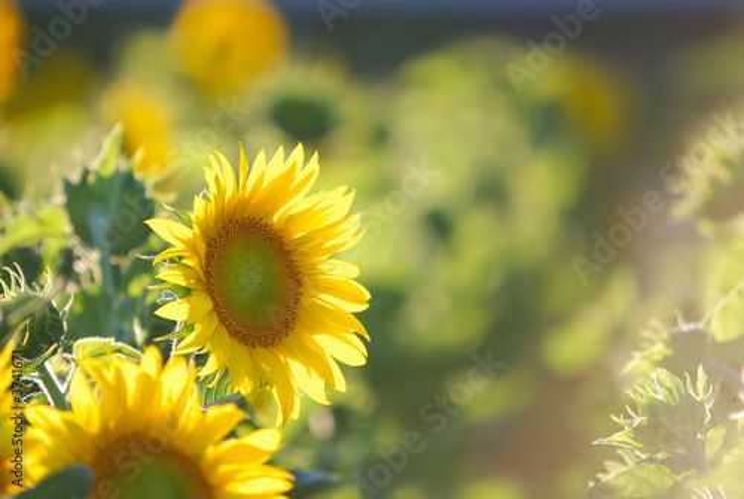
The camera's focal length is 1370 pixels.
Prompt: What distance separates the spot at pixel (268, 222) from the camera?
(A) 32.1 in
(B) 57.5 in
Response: A

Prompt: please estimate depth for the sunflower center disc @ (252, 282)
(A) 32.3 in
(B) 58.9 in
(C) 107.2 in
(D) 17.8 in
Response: A

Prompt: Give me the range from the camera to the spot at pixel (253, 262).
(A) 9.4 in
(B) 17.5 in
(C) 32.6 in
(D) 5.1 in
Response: C

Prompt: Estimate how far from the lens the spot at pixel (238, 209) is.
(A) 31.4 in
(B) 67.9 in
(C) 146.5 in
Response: A

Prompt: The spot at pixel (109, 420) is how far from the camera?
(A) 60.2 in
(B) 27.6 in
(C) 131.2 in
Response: B

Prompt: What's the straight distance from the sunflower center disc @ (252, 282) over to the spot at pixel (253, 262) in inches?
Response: 0.5 in

